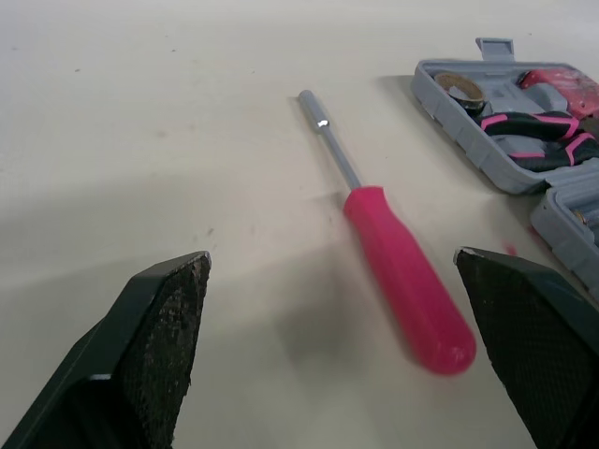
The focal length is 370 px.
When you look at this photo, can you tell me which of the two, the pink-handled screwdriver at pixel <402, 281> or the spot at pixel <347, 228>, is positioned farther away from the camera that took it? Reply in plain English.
Comparing the pink-handled screwdriver at pixel <402, 281> with the spot at pixel <347, 228>, the object at greater depth is the spot at pixel <347, 228>.
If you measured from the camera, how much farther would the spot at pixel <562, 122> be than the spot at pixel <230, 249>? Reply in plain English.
Compared with the spot at pixel <230, 249>, the spot at pixel <562, 122> is farther from the lens by 0.108 meters.
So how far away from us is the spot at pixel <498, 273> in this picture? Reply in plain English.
Relative to the camera, the spot at pixel <498, 273> sits at a depth of 0.083 meters.
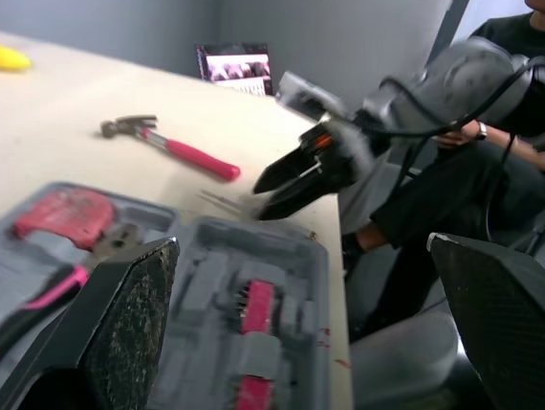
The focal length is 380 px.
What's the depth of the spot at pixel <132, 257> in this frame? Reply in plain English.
From the lens, the spot at pixel <132, 257> is about 0.077 meters away.
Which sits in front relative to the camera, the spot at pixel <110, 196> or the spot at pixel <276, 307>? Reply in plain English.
Between the spot at pixel <110, 196> and the spot at pixel <276, 307>, the one more in the foreground is the spot at pixel <276, 307>.
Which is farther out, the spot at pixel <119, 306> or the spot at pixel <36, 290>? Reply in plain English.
Of the spot at pixel <119, 306> and the spot at pixel <36, 290>, the more remote from the camera is the spot at pixel <36, 290>.
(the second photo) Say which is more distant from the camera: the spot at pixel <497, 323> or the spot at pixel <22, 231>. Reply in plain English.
Checking the spot at pixel <497, 323> against the spot at pixel <22, 231>, the farther from the camera turns out to be the spot at pixel <22, 231>.
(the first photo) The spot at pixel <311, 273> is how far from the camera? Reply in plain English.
In camera coordinates, the spot at pixel <311, 273> has a depth of 0.149 meters.
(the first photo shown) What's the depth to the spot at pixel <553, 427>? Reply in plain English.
The distance between the camera and the spot at pixel <553, 427> comes out to 0.065 meters.
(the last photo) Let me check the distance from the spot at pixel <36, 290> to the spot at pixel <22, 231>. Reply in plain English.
In the real scene, the spot at pixel <36, 290> and the spot at pixel <22, 231> are separated by 0.064 meters, point to point.
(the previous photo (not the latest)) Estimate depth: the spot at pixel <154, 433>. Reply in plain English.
The distance from the camera to the spot at pixel <154, 433> is 0.064 meters.
